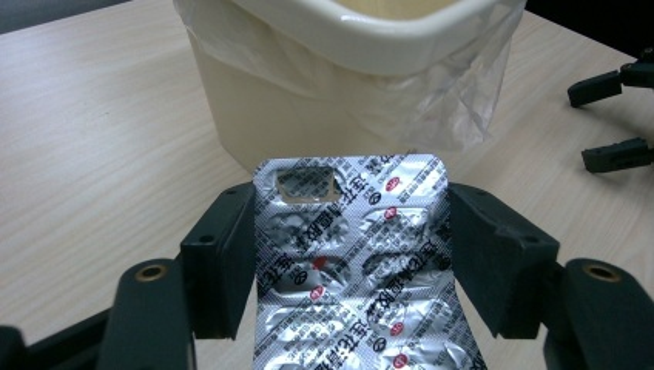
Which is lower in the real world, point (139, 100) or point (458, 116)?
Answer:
point (139, 100)
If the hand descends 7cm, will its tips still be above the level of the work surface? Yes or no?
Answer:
yes
